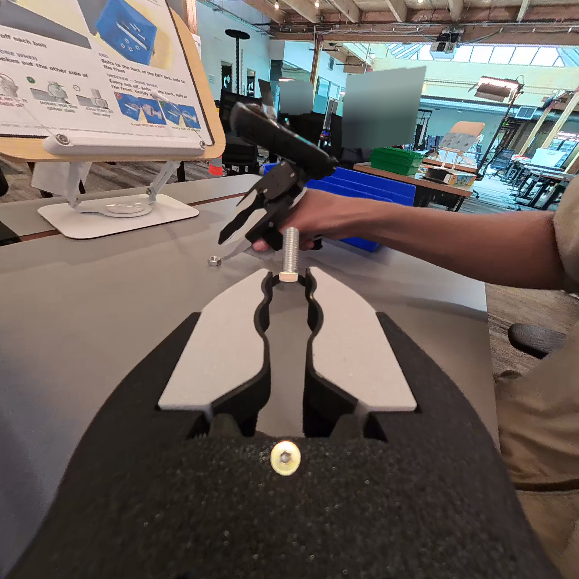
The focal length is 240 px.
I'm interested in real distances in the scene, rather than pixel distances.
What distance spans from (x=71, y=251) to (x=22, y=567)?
405 millimetres

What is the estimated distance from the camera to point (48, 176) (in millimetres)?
1726

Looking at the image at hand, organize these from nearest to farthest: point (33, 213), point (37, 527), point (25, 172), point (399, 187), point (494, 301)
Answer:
point (37, 527), point (33, 213), point (399, 187), point (494, 301), point (25, 172)

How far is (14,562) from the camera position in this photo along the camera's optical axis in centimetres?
11.6

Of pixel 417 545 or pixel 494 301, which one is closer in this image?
pixel 417 545

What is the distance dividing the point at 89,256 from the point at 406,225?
432 mm

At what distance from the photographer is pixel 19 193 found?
2.221 metres

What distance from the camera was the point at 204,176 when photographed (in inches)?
144.54

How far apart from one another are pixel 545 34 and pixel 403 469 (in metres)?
8.079

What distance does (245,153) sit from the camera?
111.85 inches

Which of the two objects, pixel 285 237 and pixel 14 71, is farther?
pixel 14 71

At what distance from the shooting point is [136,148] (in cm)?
33.7

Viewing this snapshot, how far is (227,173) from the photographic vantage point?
10.928 feet

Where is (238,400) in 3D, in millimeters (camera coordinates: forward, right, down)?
(67, -14, 31)

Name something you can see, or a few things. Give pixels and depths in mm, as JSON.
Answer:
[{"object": "upright bolt", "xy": [290, 250], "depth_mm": 140}]

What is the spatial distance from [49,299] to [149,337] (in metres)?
0.125

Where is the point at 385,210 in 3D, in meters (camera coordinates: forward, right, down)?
(0.326, 0.128, -0.106)

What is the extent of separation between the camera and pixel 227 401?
0.211ft
